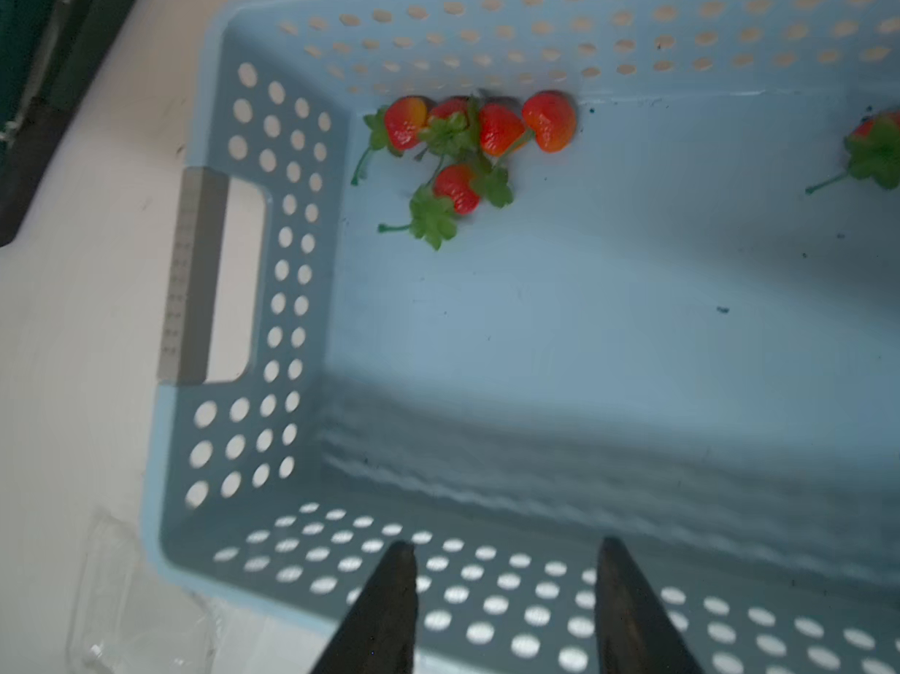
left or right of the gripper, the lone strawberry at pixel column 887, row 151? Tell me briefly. Right.
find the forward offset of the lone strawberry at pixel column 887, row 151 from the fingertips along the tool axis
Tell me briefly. About 12.6 cm, forward only.
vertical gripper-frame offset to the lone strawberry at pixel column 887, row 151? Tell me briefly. 5.1 cm up in the tool frame.
